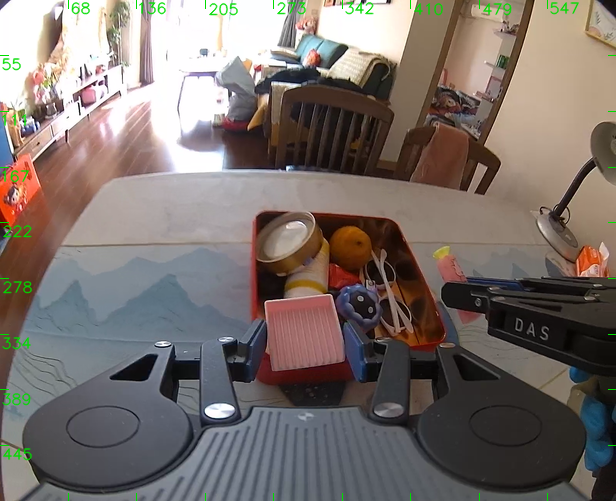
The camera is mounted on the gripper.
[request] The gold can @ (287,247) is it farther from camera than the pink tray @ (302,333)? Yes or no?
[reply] yes
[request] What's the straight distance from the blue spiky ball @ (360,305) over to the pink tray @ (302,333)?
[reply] about 12.6 centimeters
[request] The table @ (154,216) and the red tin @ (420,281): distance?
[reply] about 36.5 centimeters
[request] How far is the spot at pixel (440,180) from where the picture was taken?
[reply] about 96.5 centimeters
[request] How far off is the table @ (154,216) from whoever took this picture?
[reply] about 37.8 centimeters
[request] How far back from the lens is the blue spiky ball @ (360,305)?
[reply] about 26.4 centimeters
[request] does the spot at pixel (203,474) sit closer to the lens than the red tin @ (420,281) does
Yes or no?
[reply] yes
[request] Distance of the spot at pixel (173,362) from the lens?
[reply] about 8.5 centimeters
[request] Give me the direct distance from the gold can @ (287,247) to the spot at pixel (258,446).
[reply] about 23.8 centimeters
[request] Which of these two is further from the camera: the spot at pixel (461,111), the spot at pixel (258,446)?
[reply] the spot at pixel (461,111)
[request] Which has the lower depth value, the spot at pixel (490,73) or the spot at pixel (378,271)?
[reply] the spot at pixel (378,271)
